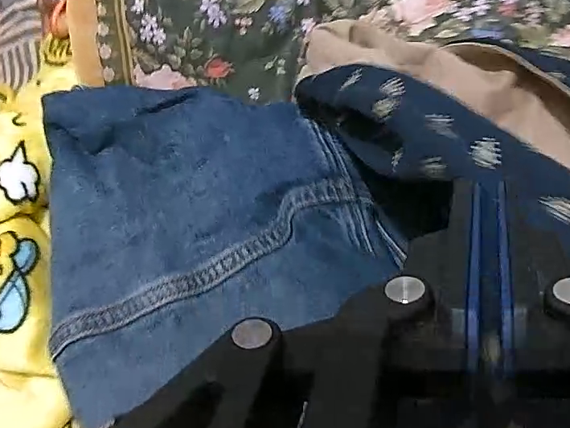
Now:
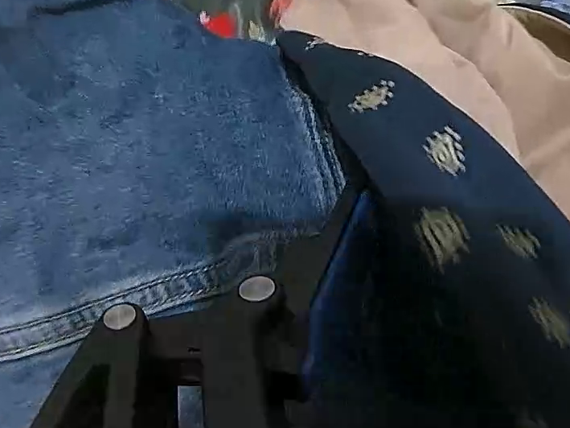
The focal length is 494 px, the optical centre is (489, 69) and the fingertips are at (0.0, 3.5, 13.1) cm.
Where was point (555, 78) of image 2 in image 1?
[487, 85]
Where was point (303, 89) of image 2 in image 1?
[315, 117]
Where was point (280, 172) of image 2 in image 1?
[303, 163]
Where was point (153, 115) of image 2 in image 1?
[224, 155]
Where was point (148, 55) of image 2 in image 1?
[215, 123]
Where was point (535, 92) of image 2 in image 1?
[477, 96]
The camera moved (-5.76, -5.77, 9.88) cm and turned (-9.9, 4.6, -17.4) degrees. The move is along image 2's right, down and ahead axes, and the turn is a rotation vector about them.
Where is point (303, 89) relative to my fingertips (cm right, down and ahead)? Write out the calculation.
Match in image 1: (315, 117)
Lens distortion: small
With the camera's turn undone = (315, 117) rotated by (9.9, -4.6, 17.4) degrees = (274, -30)
Disparity in y = -30 - 89 = -119 px
Pixels from centre = -30 - 69 = -99 px
Depth = (focal length × move down - pixels from centre × move ahead) / disparity = (494 × (-5.77) - (-99) × 9.88) / (-119) = (-2850.38 - (-978.12)) / (-119) = -1872.26 / (-119) = 15.7 cm
Right of the camera ≈ -6.2 cm
Down from the camera ≈ 0.7 cm
Offset = (right, down, depth) - fingertips = (-6.2, 0.7, 15.7) - (0.0, 3.5, 13.1) = (-6.2, -2.8, 2.6) cm
Would the fingertips close on that exact spot? no
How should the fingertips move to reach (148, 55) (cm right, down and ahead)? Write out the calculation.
Match in image 1: (215, 123)
Lens distortion: large, but it has little effect on this depth
With the camera's turn undone = (215, 123) rotated by (9.9, -4.6, 17.4) degrees = (167, -57)
Disparity in y = -57 - 55 = -112 px
Pixels from centre = -57 - 69 = -126 px
Depth = (focal length × move down - pixels from centre × move ahead) / disparity = (494 × (-5.77) - (-126) × 9.88) / (-112) = (-2850.38 - (-1244.88)) / (-112) = -1605.5 / (-112) = 14.3 cm
Right of the camera ≈ -12.0 cm
Down from the camera ≈ -0.5 cm
Offset = (right, down, depth) - fingertips = (-12.0, -0.5, 14.3) - (0.0, 3.5, 13.1) = (-12.0, -4.0, 1.2) cm
Would the fingertips close on that exact spot? no
